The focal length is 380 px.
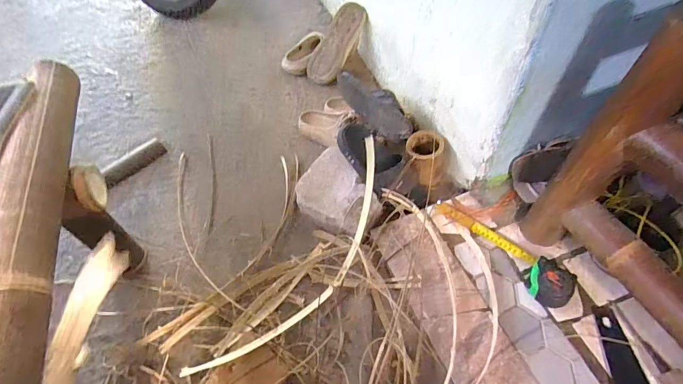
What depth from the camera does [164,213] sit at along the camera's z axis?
2.970 ft

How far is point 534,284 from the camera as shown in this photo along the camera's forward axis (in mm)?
713

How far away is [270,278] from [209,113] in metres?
0.56

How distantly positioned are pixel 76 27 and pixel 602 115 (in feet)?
5.29

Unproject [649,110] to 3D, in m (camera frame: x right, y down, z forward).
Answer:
(0.409, -0.109, 0.507)

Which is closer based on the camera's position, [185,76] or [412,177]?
[412,177]

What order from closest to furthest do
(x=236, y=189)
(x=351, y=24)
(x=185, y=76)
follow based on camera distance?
1. (x=236, y=189)
2. (x=351, y=24)
3. (x=185, y=76)

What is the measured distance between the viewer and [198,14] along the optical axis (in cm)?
136.5

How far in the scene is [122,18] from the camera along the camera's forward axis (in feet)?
4.58

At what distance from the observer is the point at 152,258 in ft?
2.74

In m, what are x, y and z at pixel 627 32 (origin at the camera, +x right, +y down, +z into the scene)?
(0.450, -0.251, 0.601)

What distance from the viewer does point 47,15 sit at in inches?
54.83

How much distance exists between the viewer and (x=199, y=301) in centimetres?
76.6

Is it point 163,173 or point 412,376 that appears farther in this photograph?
point 163,173

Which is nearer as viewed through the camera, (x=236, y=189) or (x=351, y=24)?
(x=236, y=189)

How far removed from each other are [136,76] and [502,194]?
1.12 meters

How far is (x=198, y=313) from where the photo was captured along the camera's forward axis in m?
0.75

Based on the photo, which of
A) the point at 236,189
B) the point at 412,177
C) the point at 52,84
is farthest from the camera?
the point at 236,189

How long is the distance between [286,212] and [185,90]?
564mm

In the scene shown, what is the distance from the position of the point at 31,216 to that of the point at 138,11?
1.23 metres

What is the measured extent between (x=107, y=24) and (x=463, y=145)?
133.1 cm

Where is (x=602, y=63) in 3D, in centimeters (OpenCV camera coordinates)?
(43.9, -21.7, 64.3)

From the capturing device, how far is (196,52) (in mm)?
1269
